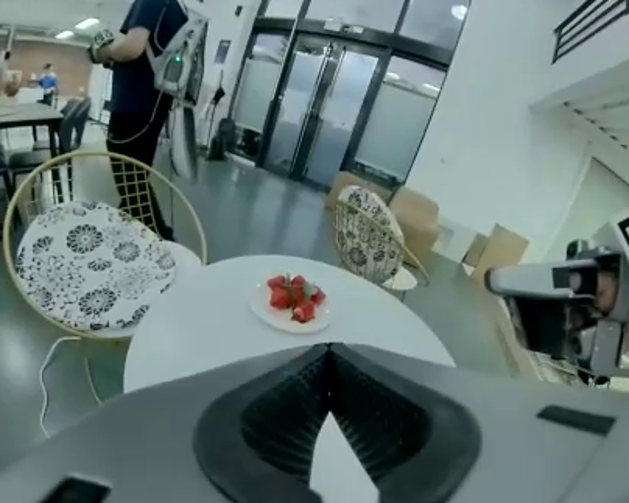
Input: Report the depth value at pixel 380,237. Measure in m. Number only.
Output: 0.79
Input: Report the depth value at pixel 242,309. Measure in m. Number only.
Output: 0.42
Input: Report the depth value at pixel 232,125. Measure in m. Number only.
Output: 3.83
Input: Report the depth value at pixel 354,73. Measure in m. Number only.
Output: 3.08
Input: Report the depth value at pixel 173,262. Measure in m. Number only.
Output: 0.68
Input: Report the depth value at pixel 514,218. Measure in m. Number only.
Output: 2.53
Input: how far is it pixel 232,125 to pixel 173,262
Measure in m. Number only.
Output: 4.07
